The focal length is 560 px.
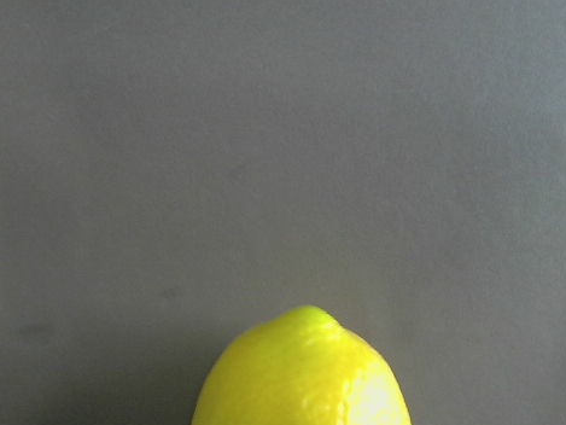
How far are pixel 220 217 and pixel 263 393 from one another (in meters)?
0.065

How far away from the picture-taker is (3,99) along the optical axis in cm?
18.1

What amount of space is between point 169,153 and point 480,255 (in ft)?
0.381

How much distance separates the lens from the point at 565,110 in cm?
20.0

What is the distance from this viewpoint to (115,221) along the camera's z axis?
19.0cm

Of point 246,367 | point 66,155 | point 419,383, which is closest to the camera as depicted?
point 246,367

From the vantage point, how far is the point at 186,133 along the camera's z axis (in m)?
0.188

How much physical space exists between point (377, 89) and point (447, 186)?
4.2 cm

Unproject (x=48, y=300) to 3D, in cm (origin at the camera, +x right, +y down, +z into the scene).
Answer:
(-8.1, 3.0, 19.1)

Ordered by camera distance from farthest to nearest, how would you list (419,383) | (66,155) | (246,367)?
(419,383) > (66,155) > (246,367)

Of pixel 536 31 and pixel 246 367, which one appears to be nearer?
pixel 246 367

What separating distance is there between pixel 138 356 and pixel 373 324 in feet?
0.277

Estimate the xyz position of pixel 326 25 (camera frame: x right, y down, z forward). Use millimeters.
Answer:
(15, -63, 188)

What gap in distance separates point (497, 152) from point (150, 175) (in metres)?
0.122

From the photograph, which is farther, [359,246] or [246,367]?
[359,246]

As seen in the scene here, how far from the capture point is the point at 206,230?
0.193 m

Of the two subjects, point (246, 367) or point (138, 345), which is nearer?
point (246, 367)

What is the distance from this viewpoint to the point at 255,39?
18.6 centimetres

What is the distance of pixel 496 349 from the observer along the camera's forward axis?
20.9 centimetres

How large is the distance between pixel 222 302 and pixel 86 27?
10.4 cm

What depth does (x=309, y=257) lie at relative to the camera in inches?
7.79

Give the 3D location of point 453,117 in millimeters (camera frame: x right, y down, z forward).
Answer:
(59, -33, 196)

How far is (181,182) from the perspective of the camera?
7.48 inches
